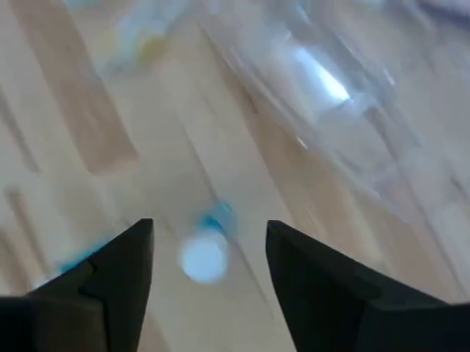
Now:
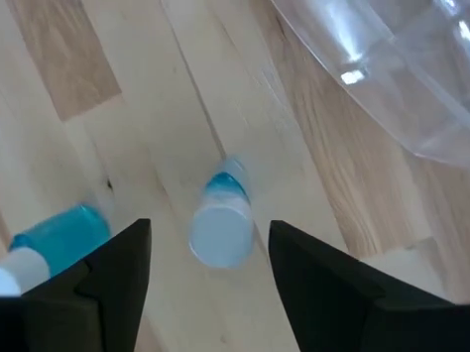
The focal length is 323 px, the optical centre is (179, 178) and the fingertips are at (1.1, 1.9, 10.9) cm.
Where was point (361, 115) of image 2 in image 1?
[317, 166]
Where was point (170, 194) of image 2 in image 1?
[173, 230]
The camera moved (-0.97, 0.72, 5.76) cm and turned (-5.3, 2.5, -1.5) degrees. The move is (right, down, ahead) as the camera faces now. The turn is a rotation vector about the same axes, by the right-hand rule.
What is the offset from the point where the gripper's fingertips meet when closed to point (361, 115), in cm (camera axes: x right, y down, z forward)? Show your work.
Match in image 1: (317, 166)
Lens distortion: small
Corrected for the turn = (317, 166) rotated by (5.3, -2.5, 1.5) degrees = (302, 140)
Shift in x = 302 - 361 = -59 px
Pixels from centre = 302 - 179 = 123 px
Depth = (focal length × move right - pixels from centre × move ahead) / shift = (323 × (-0.97) - 123 × 5.76) / (-59) = (-313.31 - 708.48) / (-59) = -1021.79 / (-59) = 17.3 cm
Right of the camera = (x - centre x) × depth / focal length = (361 - 179) × 17.3 / 323 = 9.7 cm
Down from the camera = (y - centre y) × depth / focal length = (115 - 178) × 17.3 / 323 = -3.4 cm
Offset = (right, down, depth) - fingertips = (9.7, -3.4, 17.3) - (1.1, 1.9, 10.9) = (8.6, -5.3, 6.4) cm
Would the fingertips close on that exact spot? no
